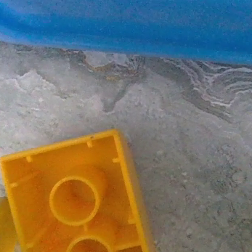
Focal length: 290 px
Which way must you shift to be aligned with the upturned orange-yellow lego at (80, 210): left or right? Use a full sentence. With the gripper as reference, the upturned orange-yellow lego at (80, 210) sits to the left.
